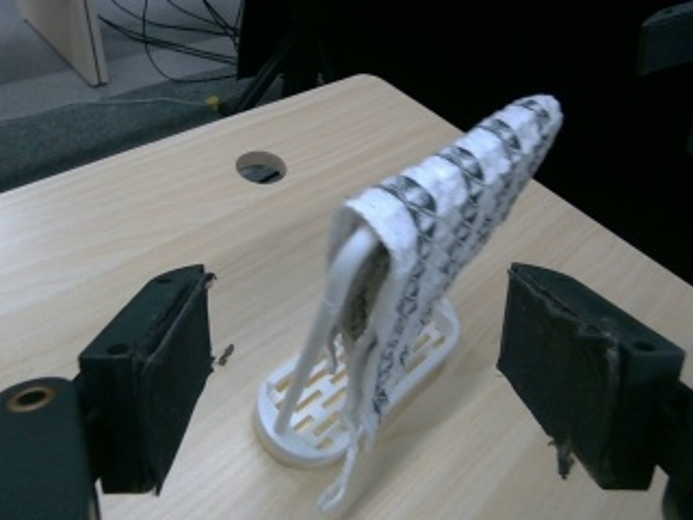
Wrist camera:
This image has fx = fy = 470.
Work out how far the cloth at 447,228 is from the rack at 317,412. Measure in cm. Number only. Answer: 17.1
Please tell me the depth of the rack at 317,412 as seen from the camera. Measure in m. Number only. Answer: 0.294
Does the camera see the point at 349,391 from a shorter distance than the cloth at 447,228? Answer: nope
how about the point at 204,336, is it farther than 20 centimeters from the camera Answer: nope
